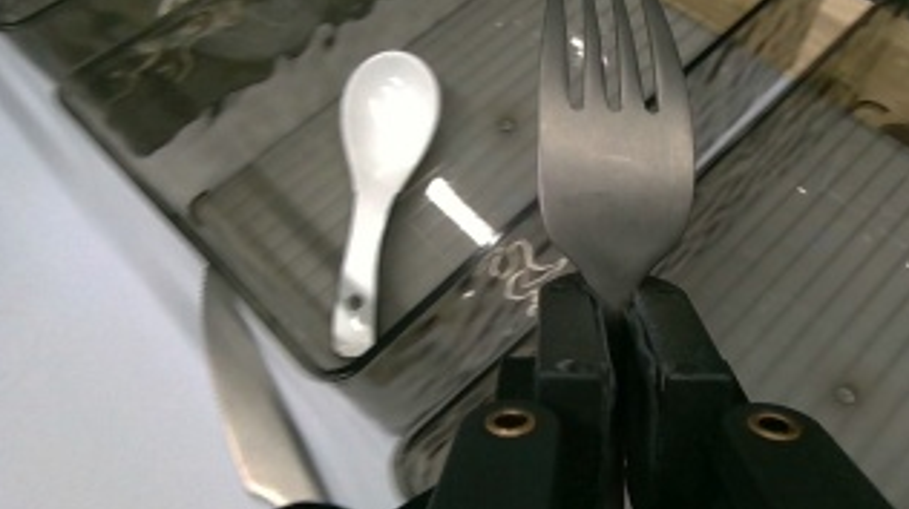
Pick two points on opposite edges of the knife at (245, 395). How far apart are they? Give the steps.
Actual size ≈ 2.2 cm
Edge pixels: (218, 408), (274, 383)
Size in pixels = √((274 − 218)² + (408 − 383)²) = 61 px
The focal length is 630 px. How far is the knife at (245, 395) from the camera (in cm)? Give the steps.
Depth = focal length × actual size / size in pixels = 630 × 2.2 / 61 = 22.7 cm
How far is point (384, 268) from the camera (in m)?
0.255
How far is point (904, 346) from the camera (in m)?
0.232
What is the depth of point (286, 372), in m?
0.236
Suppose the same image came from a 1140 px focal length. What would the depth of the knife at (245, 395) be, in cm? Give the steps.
Depth = focal length × actual size / size in pixels = 1140 × 2.2 / 61 = 41.1 cm
